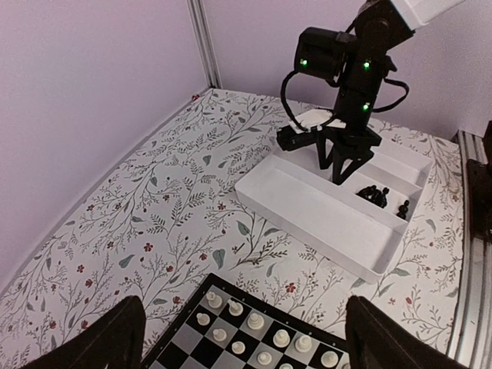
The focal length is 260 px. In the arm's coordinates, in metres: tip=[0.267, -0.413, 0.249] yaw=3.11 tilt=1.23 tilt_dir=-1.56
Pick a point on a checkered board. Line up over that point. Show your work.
Checkered board: pixel (187, 346)
Where the gripper would land: (269, 361)
Gap right in the picture: about -0.102 m
Gap up in the picture: about 0.020 m
Picture right, in the arm's axes = (cos(yaw), sin(yaw)) = (cos(3.11), sin(3.11)) = (-1.000, 0.032)
Picture up, in the arm's axes = (-sin(yaw), cos(yaw)) = (-0.032, -1.000)
Move = gap right * picture right + gap up * picture up = -0.102 * (-1.000, 0.032) + 0.020 * (-0.032, -1.000) = (0.101, -0.023) m
New position = tip + move = (0.267, -0.413) + (0.101, -0.023) = (0.368, -0.436) m
Length of the move = sqrt(0.101^2 + (-0.023)^2) = 0.104 m
Lined up before the move (within 0.02 m)? 0.104 >= 0.02, so no
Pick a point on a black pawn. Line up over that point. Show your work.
Black pawn: pixel (366, 192)
Where the gripper would land: (269, 361)
Gap right in the picture: about 0.174 m
Gap up in the picture: about 0.239 m
Picture right, in the arm's axes = (cos(yaw), sin(yaw)) = (cos(3.11), sin(3.11)) = (-1.000, 0.032)
Picture up, in the arm's axes = (-sin(yaw), cos(yaw)) = (-0.032, -1.000)
Move = gap right * picture right + gap up * picture up = 0.174 * (-1.000, 0.032) + 0.239 * (-0.032, -1.000) = (-0.182, -0.233) m
New position = tip + move = (0.267, -0.413) + (-0.182, -0.233) = (0.085, -0.646) m
Length of the move = sqrt((-0.182)^2 + (-0.233)^2) = 0.296 m
Lined up before the move (within 0.02 m)? 0.296 >= 0.02, so no
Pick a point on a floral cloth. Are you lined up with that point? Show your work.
Floral cloth: pixel (164, 223)
Where the gripper would land: (269, 361)
Gap right in the picture: about -0.169 m
Gap up in the picture: about 0.227 m
Picture right, in the arm's axes = (cos(yaw), sin(yaw)) = (cos(3.11), sin(3.11)) = (-1.000, 0.032)
Picture up, in the arm's axes = (-sin(yaw), cos(yaw)) = (-0.032, -1.000)
Move = gap right * picture right + gap up * picture up = -0.169 * (-1.000, 0.032) + 0.227 * (-0.032, -1.000) = (0.162, -0.232) m
New position = tip + move = (0.267, -0.413) + (0.162, -0.232) = (0.429, -0.645) m
Length of the move = sqrt(0.162^2 + (-0.232)^2) = 0.283 m
Lined up (within 0.02 m)? 0.283 >= 0.02, so no
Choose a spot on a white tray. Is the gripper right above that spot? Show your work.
White tray: pixel (357, 234)
Where the gripper would land: (269, 361)
Gap right in the picture: about 0.142 m
Gap up in the picture: about 0.171 m
Picture right, in the arm's axes = (cos(yaw), sin(yaw)) = (cos(3.11), sin(3.11)) = (-1.000, 0.032)
Picture up, in the arm's axes = (-sin(yaw), cos(yaw)) = (-0.032, -1.000)
Move = gap right * picture right + gap up * picture up = 0.142 * (-1.000, 0.032) + 0.171 * (-0.032, -1.000) = (-0.147, -0.166) m
New position = tip + move = (0.267, -0.413) + (-0.147, -0.166) = (0.120, -0.579) m
Length of the move = sqrt((-0.147)^2 + (-0.166)^2) = 0.222 m
Lined up (within 0.02 m)? 0.222 >= 0.02, so no
